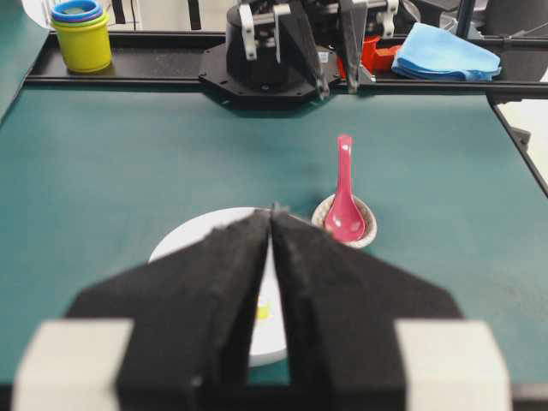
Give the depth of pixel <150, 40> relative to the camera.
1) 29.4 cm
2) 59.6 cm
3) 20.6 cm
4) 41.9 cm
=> 2)
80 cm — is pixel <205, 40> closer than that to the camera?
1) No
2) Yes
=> 2)
